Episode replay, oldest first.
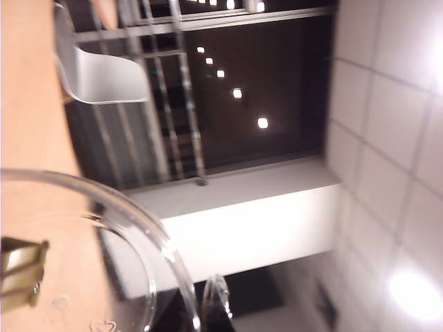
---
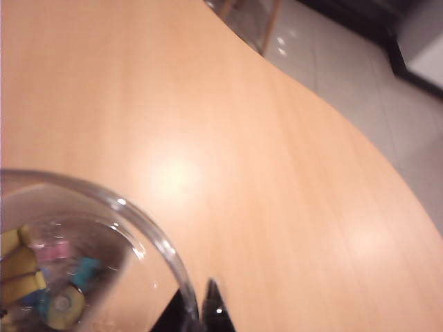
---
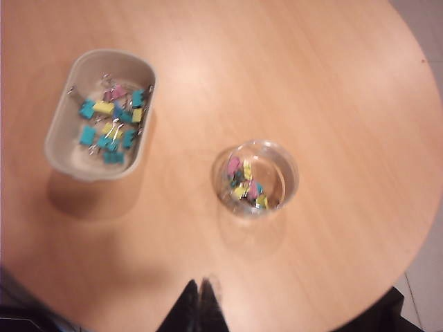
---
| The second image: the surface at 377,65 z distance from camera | 2.97 m |
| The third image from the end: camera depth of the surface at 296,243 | 3.34 m |
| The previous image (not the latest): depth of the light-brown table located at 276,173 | 0.45 m |
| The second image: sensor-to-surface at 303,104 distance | 0.58 m |
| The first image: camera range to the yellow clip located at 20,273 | 0.13 m |
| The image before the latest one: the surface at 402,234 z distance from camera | 0.50 m |
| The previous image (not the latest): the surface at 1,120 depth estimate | 0.31 m |
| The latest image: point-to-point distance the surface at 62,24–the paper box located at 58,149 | 0.22 m |
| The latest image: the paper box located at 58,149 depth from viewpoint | 0.40 m |
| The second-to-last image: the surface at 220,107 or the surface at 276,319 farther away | the surface at 220,107 |
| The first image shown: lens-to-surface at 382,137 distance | 2.33 m |
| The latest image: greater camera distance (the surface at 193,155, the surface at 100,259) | the surface at 193,155 |
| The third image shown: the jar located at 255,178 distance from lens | 0.47 m |
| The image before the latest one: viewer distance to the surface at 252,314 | 0.32 m |
